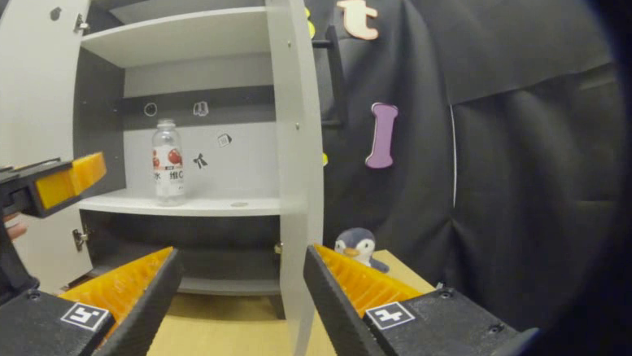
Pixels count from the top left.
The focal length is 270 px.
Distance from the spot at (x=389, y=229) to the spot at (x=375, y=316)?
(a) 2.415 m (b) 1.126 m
(b) 1.126 m
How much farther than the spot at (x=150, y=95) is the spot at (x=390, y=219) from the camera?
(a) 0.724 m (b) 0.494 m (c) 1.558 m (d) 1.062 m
(b) 0.494 m
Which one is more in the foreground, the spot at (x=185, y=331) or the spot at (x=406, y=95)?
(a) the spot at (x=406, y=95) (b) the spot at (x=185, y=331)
(b) the spot at (x=185, y=331)
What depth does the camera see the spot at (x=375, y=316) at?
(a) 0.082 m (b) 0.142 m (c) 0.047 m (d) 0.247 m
(a) 0.082 m
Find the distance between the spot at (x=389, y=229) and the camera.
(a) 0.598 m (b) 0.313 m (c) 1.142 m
(c) 1.142 m
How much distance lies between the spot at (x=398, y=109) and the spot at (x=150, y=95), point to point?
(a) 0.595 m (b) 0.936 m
(b) 0.936 m
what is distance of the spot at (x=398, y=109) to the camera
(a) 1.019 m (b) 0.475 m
(a) 1.019 m
